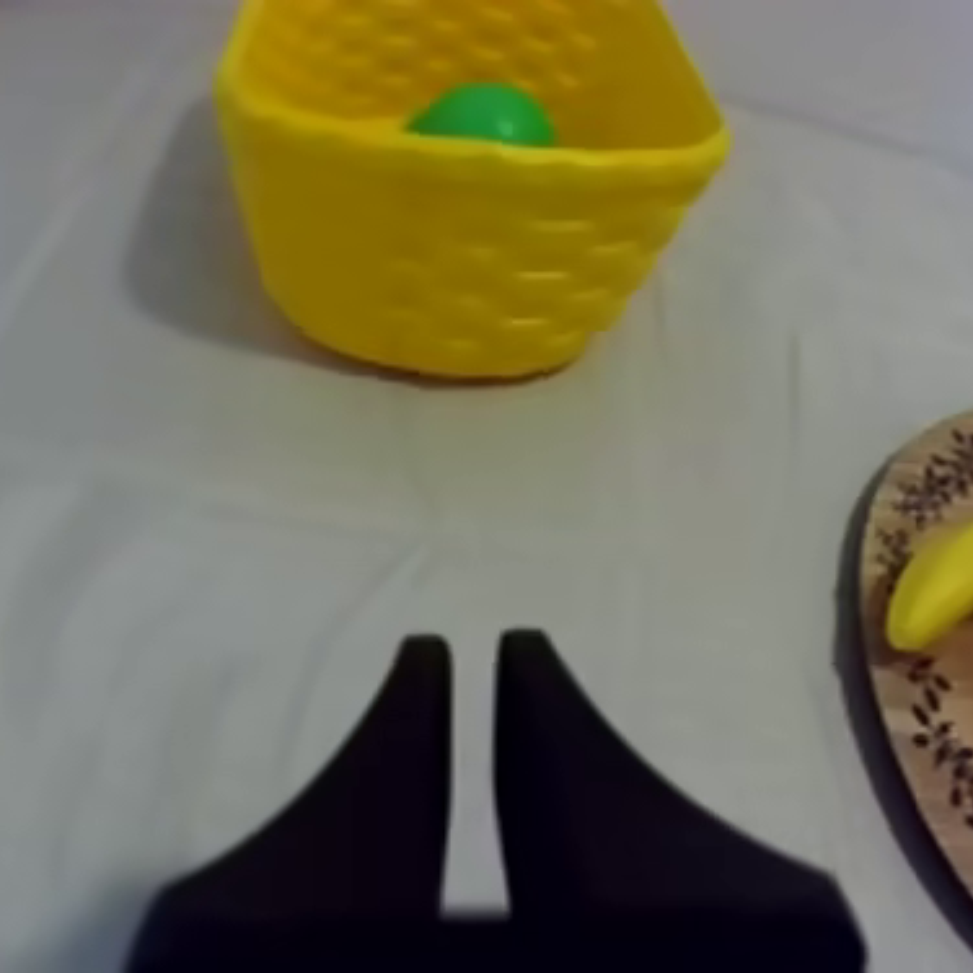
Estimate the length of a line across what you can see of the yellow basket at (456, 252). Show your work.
Actual span ≈ 17.2 cm
Edges: (236, 188), (702, 188)
Span in pixels = 702 - 236 = 466 px
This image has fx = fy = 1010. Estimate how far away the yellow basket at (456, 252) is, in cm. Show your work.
Distance = focal length × actual span / span in pixels = 1010 × 17.2 / 466 = 37.3 cm
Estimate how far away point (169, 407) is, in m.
0.397
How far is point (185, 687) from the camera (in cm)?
31.1
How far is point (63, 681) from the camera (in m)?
0.306
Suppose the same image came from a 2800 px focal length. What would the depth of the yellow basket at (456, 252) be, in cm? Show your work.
Distance = focal length × actual span / span in pixels = 2800 × 17.2 / 466 = 103.3 cm
